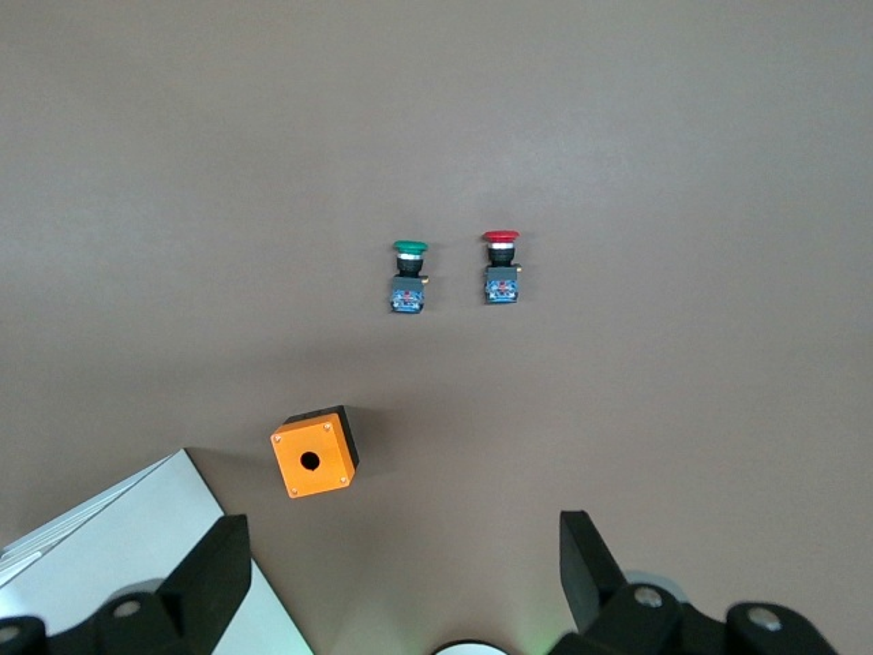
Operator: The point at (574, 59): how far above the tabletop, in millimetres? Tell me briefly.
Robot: Its height is 0 mm.
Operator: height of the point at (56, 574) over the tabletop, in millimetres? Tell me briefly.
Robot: It's 243 mm up.
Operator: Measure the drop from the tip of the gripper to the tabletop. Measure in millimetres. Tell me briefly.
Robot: I'd estimate 460 mm.
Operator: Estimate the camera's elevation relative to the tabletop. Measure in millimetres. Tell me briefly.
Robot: It's 611 mm up.
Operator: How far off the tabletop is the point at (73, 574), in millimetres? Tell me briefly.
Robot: It's 231 mm up.
